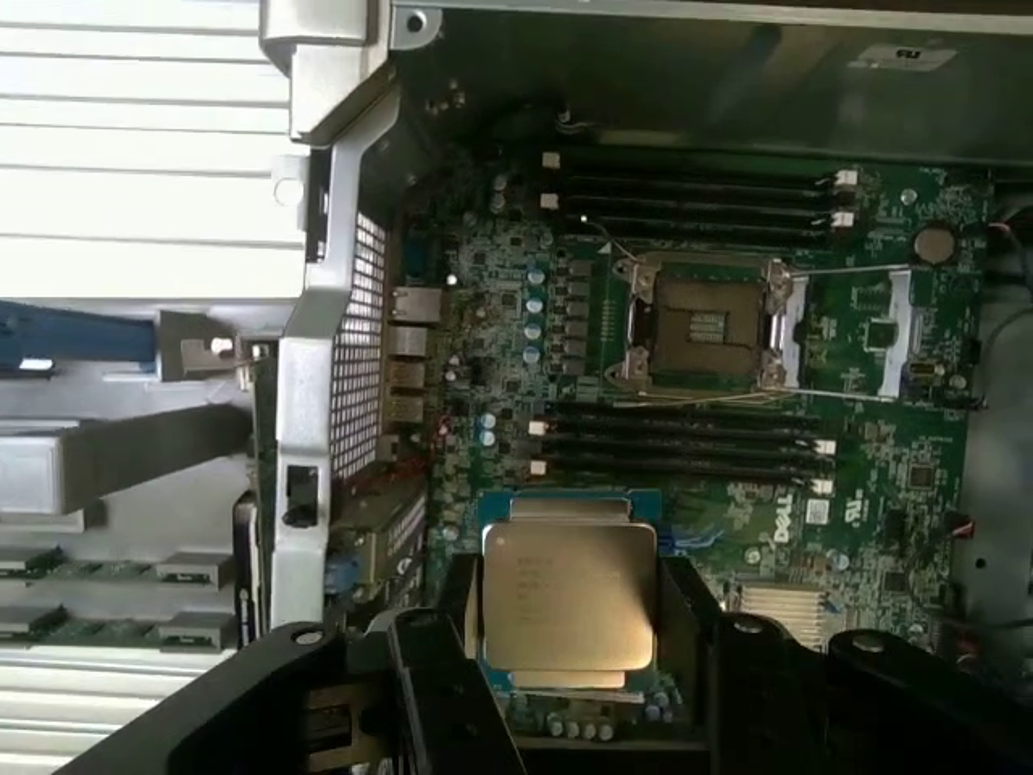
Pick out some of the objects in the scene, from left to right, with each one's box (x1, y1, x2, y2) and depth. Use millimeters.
green computer motherboard: [395, 149, 993, 649]; 330 mm
metal CPU socket: [483, 523, 657, 673]; 138 mm
black RAM slot: [541, 455, 810, 484]; 344 mm
black RAM slot: [542, 436, 830, 471]; 341 mm
black RAM slot: [546, 400, 823, 429]; 342 mm
black RAM slot: [549, 418, 818, 447]; 343 mm
black RAM slot: [563, 213, 831, 249]; 337 mm
metal CPU socket: [652, 273, 767, 376]; 339 mm

